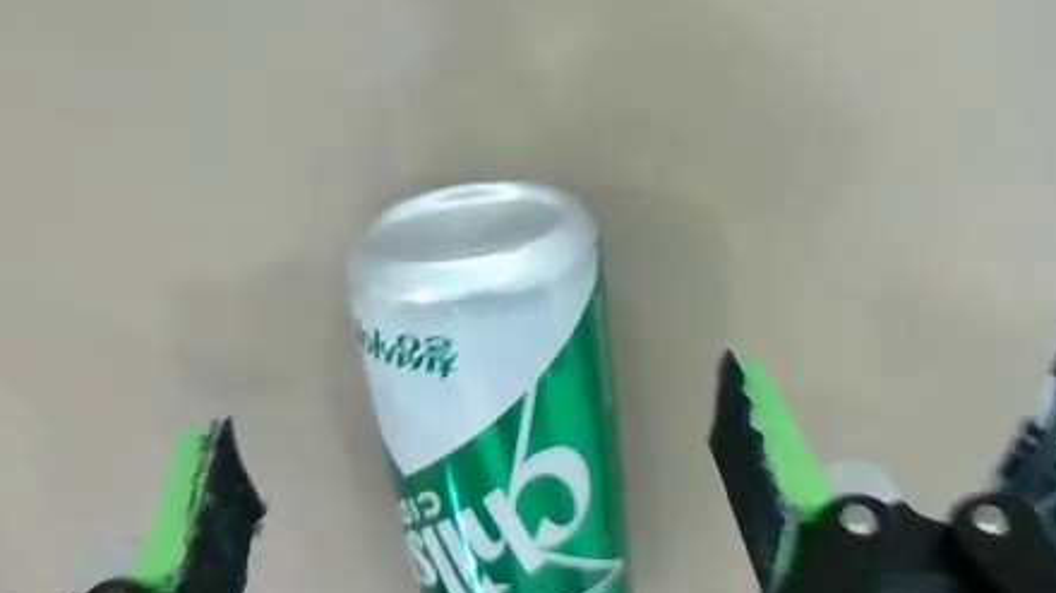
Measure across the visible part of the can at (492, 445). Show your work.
Actual size ≈ 4.7 cm
Edges: (388, 456), (615, 433)
Size in the image = √((615 − 388)² + (456 − 433)²) = 228 px
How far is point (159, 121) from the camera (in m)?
0.20
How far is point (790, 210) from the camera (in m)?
0.20
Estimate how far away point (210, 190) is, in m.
0.20
